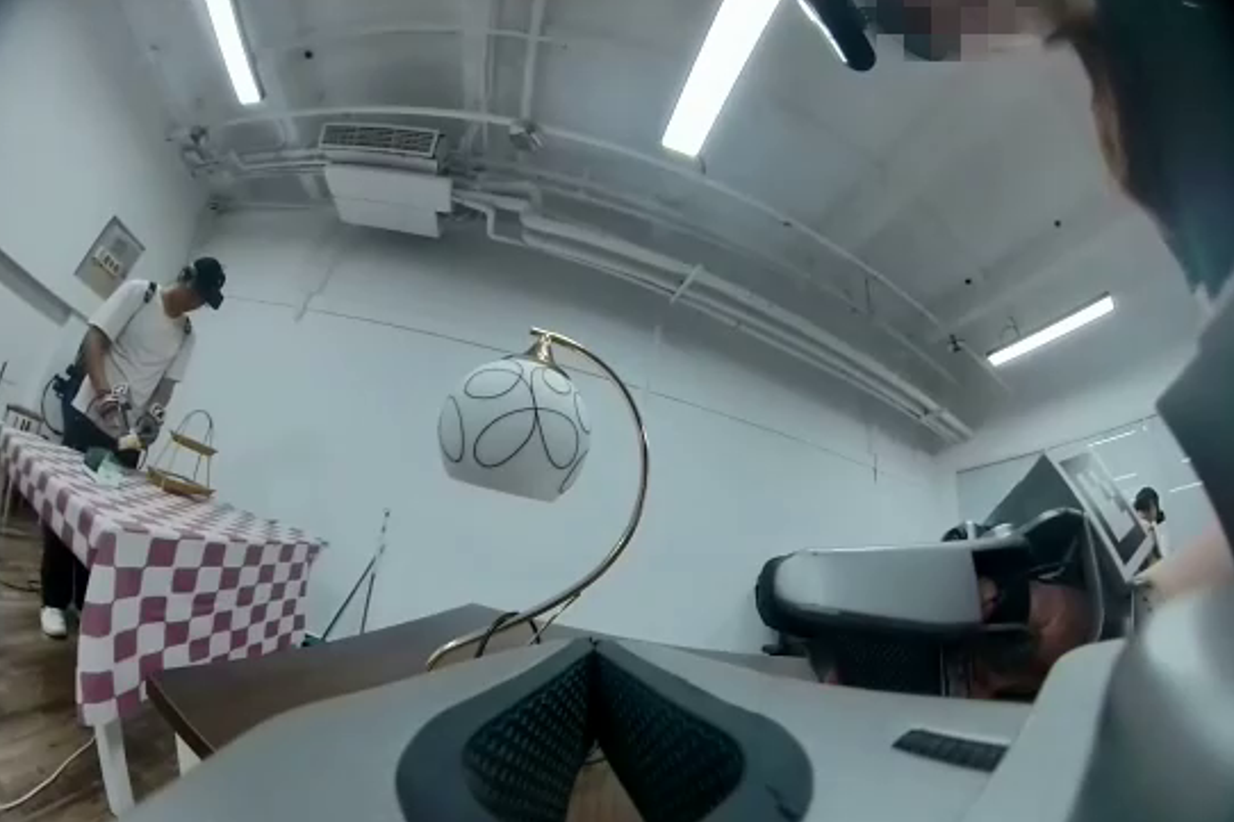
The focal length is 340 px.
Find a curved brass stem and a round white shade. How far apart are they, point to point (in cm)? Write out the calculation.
Curved brass stem: pixel (547, 338), depth: about 30.9 cm
Round white shade: pixel (513, 426), depth: about 23.3 cm
Offset in the image plane: about 9.2 cm
Depth offset = 30.9 - 23.3 = 7.6 cm
Straight-line distance = sqrt(offset in the image plane^2 + depth offset^2) = sqrt(9.2^2 + 7.6^2) = 11.9 cm
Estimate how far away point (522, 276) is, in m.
2.33
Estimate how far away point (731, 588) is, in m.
2.20
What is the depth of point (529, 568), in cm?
193.7
